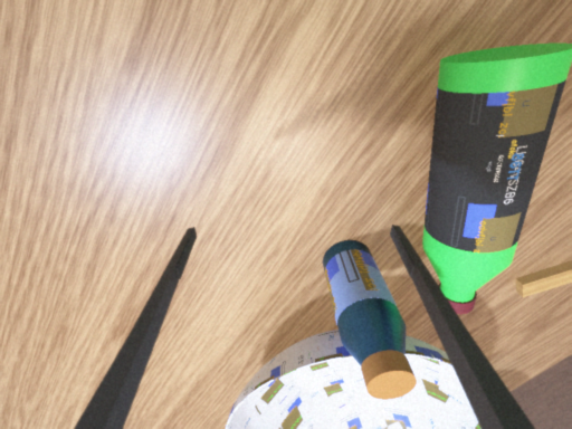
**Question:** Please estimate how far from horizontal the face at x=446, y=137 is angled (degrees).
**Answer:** Approx. 77 degrees.

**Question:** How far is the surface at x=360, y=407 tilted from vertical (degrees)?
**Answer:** Approx. 53 degrees.

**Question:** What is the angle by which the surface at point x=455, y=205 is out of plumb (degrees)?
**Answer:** Approx. 36 degrees.

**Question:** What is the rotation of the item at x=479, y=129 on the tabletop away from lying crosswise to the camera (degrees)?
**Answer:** Approx. 81 degrees.

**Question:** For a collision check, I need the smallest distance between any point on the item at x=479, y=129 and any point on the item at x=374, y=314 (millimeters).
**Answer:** Approx. 39 mm.

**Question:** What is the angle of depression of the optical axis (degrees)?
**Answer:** Approx. 60 degrees.

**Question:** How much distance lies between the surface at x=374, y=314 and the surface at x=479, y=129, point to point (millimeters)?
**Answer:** Approx. 128 mm.

